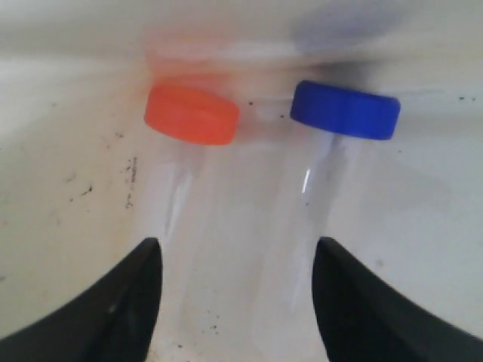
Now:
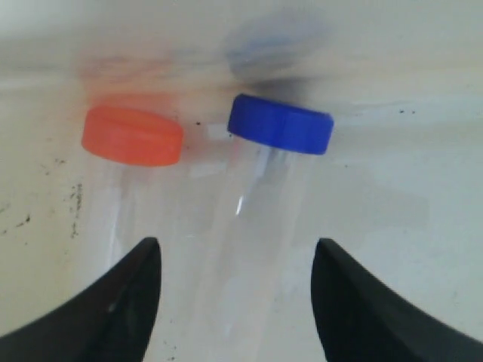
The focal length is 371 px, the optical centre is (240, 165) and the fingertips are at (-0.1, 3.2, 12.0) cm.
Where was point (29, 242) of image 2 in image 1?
[90, 210]
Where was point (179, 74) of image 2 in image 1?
[239, 56]
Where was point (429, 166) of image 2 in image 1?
out of view
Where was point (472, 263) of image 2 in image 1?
out of view
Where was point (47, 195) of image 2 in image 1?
[107, 167]
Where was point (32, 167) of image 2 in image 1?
[96, 139]
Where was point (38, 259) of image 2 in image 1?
[96, 227]
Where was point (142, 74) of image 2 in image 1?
[203, 54]
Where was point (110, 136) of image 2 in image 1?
[171, 114]
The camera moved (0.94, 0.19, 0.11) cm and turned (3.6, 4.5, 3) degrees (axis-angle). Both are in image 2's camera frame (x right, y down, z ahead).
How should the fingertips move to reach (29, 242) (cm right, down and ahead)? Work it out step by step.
Same point in image 1: (90, 210)
Lens distortion: small
With the camera's turn undone = (90, 210) rotated by (-3.6, -4.5, -3) degrees = (56, 245)
Shift in x = 56 - 29 = 27 px
Pixels from centre = 56 - 240 = -184 px
Depth = (focal length × move right - pixels from centre × move ahead) / shift = (371 × 0.94 - (-184) × 0.11) / 27 = (348.74 - (-20.24)) / 27 = 368.98 / 27 = 13.7 cm
Right of the camera = (x - centre x) × depth / focal length = (29 - 240) × 13.7 / 371 = -7.8 cm
Down from the camera = (y - centre y) × depth / focal length = (242 - 165) × 13.7 / 371 = 2.8 cm
From the fingertips = (right, down, depth) - fingertips = (-7.8, 2.8, 13.7) - (-0.1, 3.2, 12.0) = (-7.7, -0.4, 1.7) cm
If I closed now, would that point be between the fingertips? no
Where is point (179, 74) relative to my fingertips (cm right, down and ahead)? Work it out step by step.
Same point in image 1: (239, 56)
Lens distortion: small
With the camera's turn undone = (239, 56) rotated by (-3.6, -4.5, -3) degrees = (205, 81)
Shift in x = 205 - 179 = 26 px
Pixels from centre = 205 - 240 = -35 px
Depth = (focal length × move right - pixels from centre × move ahead) / shift = (371 × 0.94 - (-35) × 0.11) / 26 = (348.74 - (-3.85)) / 26 = 352.59 / 26 = 13.6 cm
Right of the camera = (x - centre x) × depth / focal length = (179 - 240) × 13.6 / 371 = -2.2 cm
Down from the camera = (y - centre y) × depth / focal length = (74 - 165) × 13.6 / 371 = -3.3 cm
From the fingertips = (right, down, depth) - fingertips = (-2.2, -3.3, 13.6) - (-0.1, 3.2, 12.0) = (-2.1, -6.5, 1.6) cm
If I closed now, would that point be between the fingertips? no
